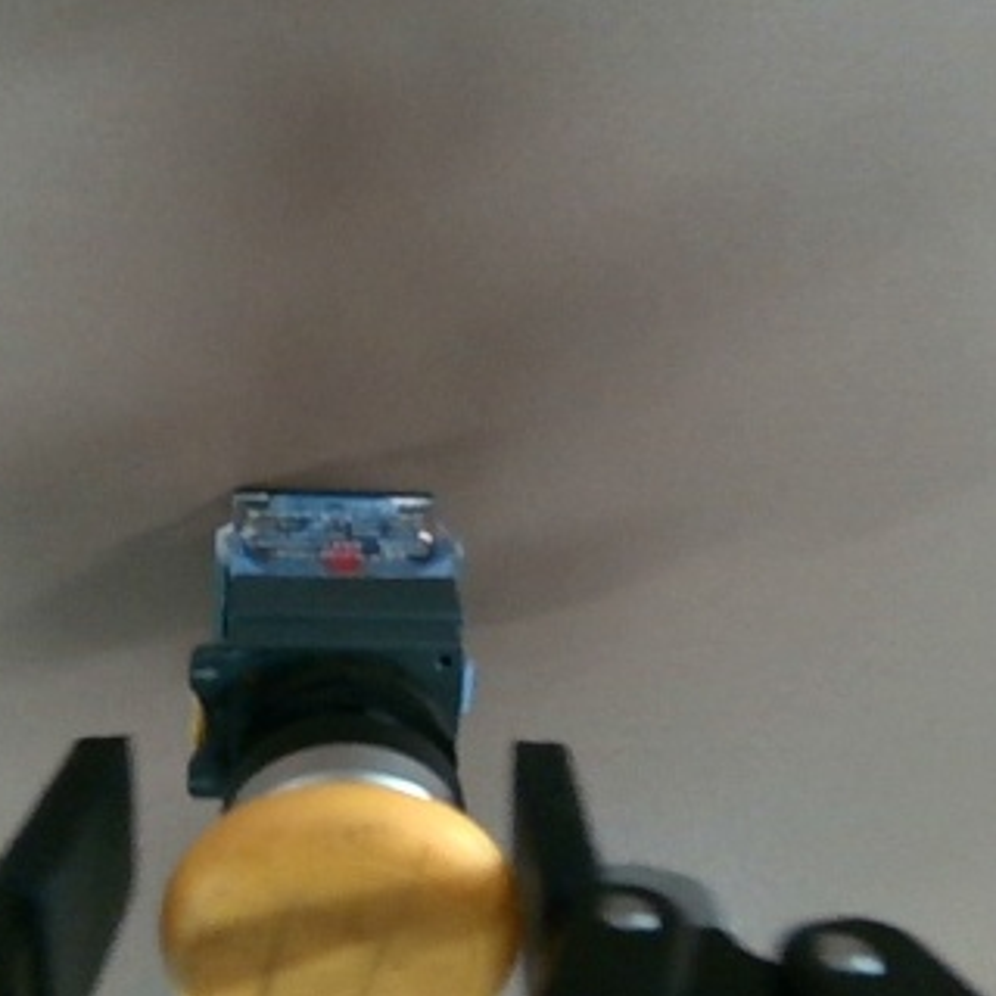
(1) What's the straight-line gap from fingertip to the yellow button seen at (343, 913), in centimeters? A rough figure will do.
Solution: 4 centimeters
